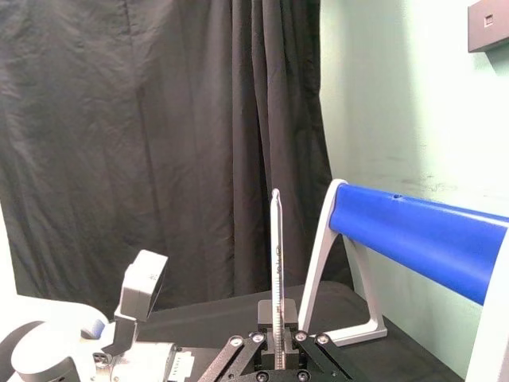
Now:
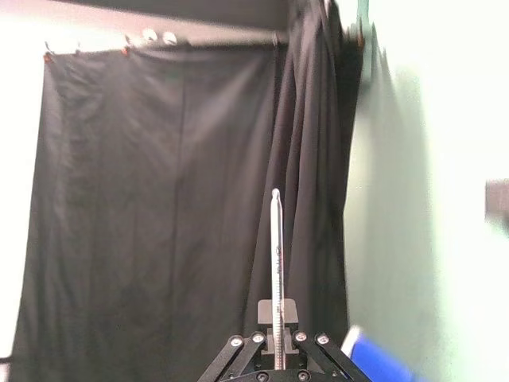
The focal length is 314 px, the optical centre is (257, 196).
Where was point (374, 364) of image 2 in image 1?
[356, 199]
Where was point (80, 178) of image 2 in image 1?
[31, 106]
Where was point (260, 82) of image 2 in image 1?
out of view
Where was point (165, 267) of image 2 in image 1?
[146, 184]
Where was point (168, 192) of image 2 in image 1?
[130, 105]
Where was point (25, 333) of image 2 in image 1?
[25, 271]
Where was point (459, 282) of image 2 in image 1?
[442, 134]
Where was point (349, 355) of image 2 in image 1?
[332, 202]
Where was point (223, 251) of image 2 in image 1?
[200, 156]
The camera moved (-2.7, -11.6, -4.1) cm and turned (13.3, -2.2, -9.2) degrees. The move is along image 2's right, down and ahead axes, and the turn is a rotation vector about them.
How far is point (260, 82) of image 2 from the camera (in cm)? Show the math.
In image 1: out of view, so can't triangulate
Depth ~ 127.7 cm
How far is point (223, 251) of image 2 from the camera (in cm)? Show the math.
In image 1: (200, 156)
Lens distortion: small
Corrected for the turn = (200, 156) rotated by (-13.3, 2.2, 9.2) degrees = (214, 221)
Parallax in y = 221 - 251 = -30 px
Pixels from centre = 221 - 196 = 25 px
Depth = (focal length * move down - pixels from centre * move ahead) / parallax = (314 * (-11.6) - 25 * (-4.1)) / (-30) = (-3642.4 - (-102.5)) / (-30) = -3539.9 / (-30) = 118.0 cm
